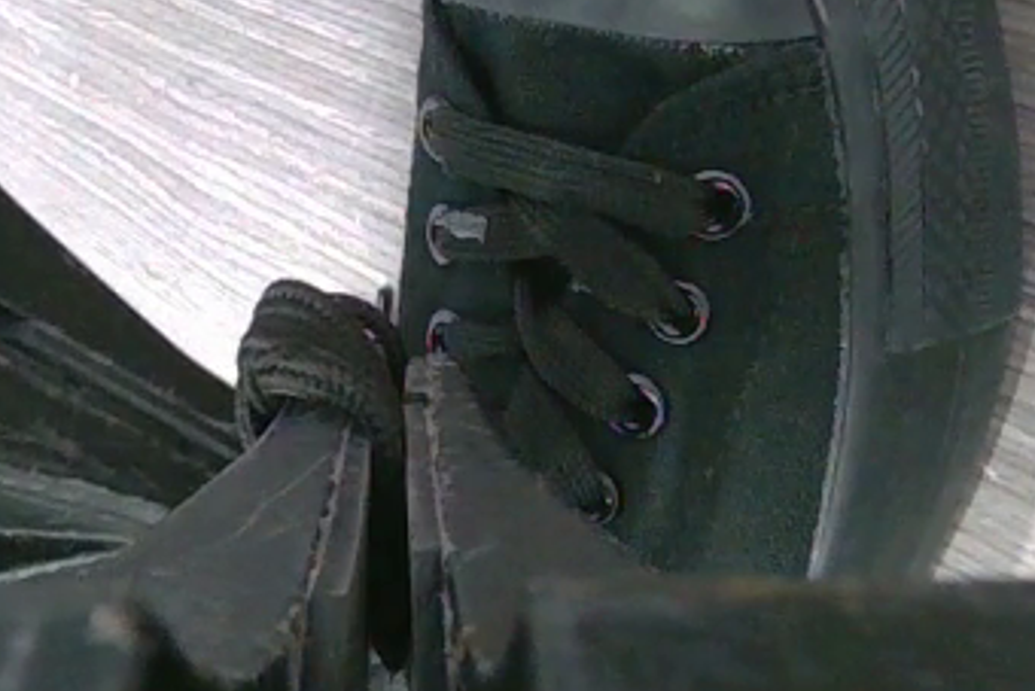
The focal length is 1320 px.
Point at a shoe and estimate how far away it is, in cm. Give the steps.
Location: (707, 278)
Edge pixels: (422, 73), (1013, 125)
Apparent span = √((1013 - 422)² + (125 - 73)²) = 593 px
True span ≈ 8.1 cm
Depth = focal length × true span / apparent span = 1320 × 8.1 / 593 = 18.0 cm
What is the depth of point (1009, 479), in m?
0.182
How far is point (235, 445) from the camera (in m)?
0.153
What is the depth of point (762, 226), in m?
0.165
